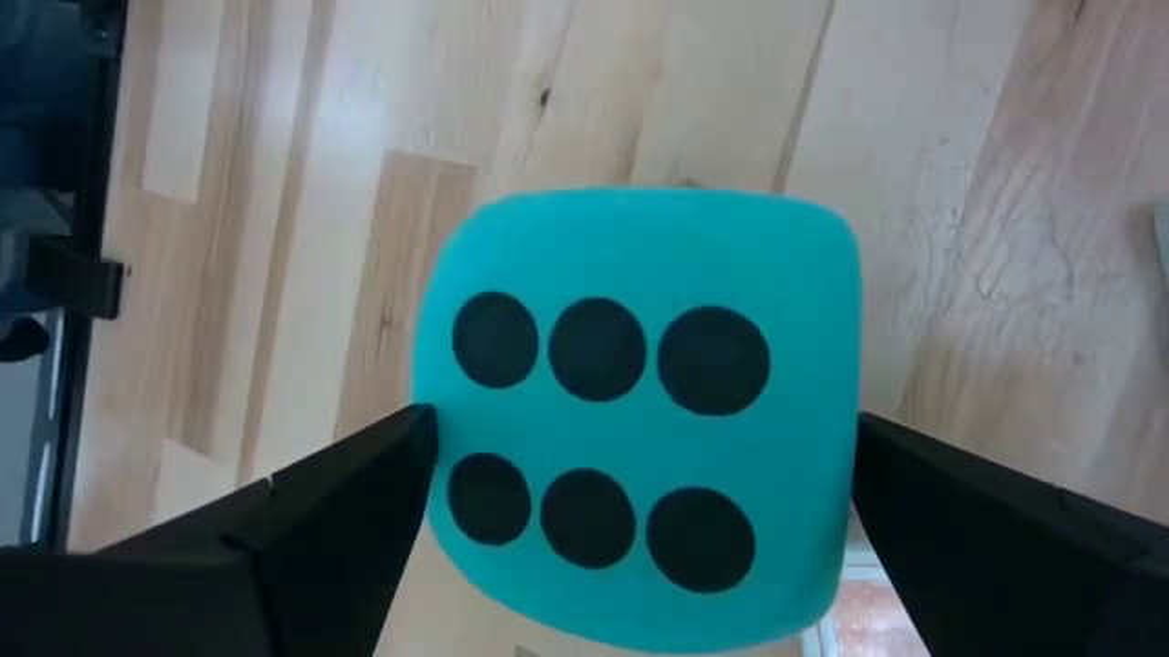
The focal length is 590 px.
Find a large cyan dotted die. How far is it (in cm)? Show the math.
Pixel: (640, 345)
Edges: (439, 420), (855, 420)
Apparent size = 855 - 439 = 416 px
True size ≈ 7.1 cm
Distance from the camera = focal length × true size / apparent size = 590 × 7.1 / 416 = 10.1 cm
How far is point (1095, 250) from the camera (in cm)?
13.9
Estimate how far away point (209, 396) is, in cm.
24.1
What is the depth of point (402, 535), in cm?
9.2
